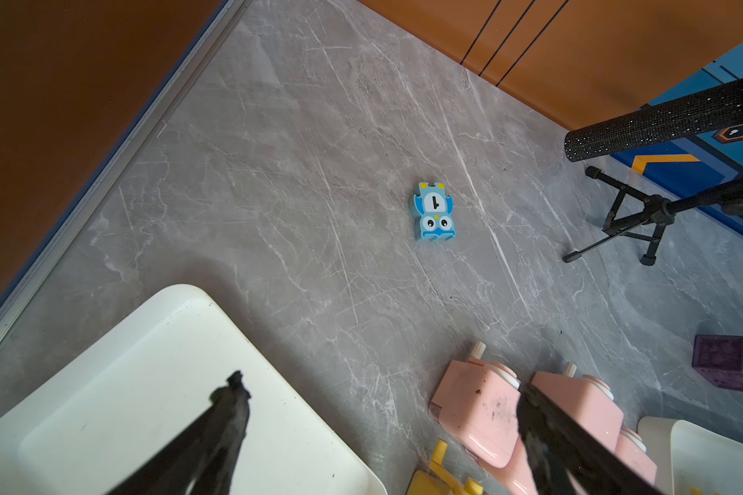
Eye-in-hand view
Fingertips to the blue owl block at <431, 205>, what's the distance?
27.7 centimetres
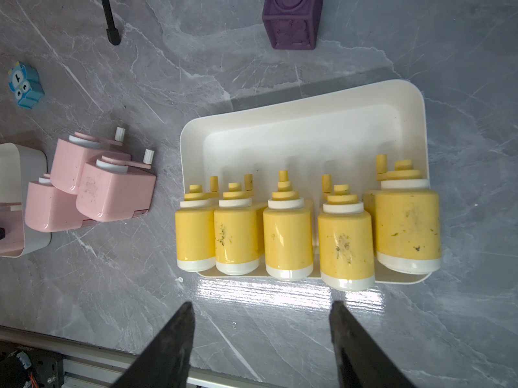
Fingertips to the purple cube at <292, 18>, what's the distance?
25.6 centimetres
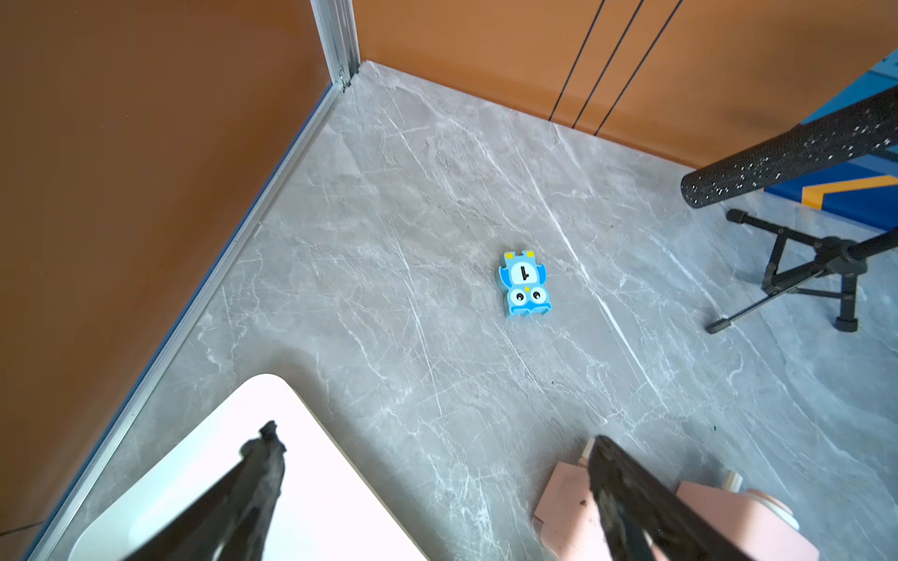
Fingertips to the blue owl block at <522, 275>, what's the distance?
27.9 centimetres
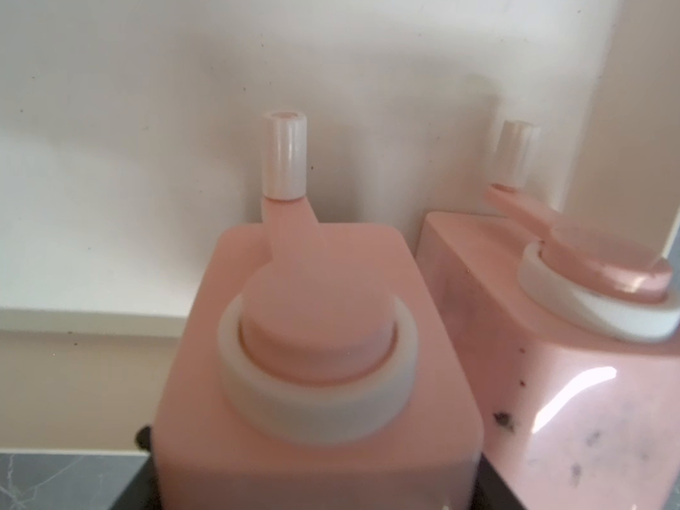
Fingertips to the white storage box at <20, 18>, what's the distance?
14.5 centimetres
